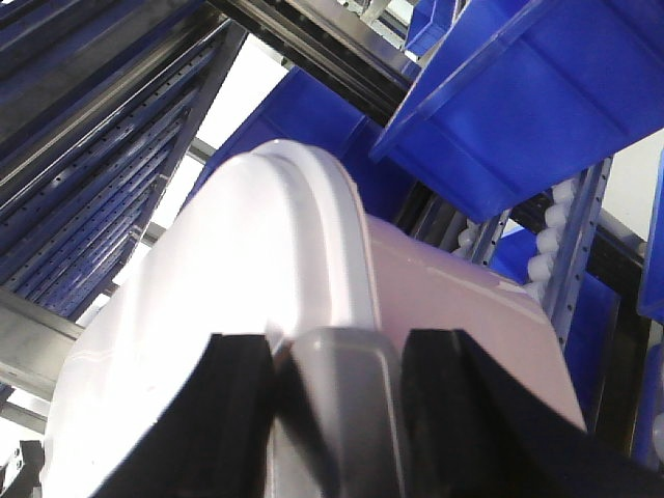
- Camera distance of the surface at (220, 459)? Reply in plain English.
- About 0.073 meters.
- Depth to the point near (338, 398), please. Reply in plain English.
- Maybe 0.099 meters.
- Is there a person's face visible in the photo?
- No, there is no person's face visible in the photo.
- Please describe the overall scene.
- The view is tilted and shows a large, pale, smooth-surfaced object in the foreground, with blurry dark shapes at the bottom edge. Around and behind it are blue panels, metal rails and a row of small whitish rollers. The area at the left is brightly lit and appears washed out.
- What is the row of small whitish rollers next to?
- A metal rail
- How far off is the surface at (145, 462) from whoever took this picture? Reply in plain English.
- 0.071 meters, roughly.
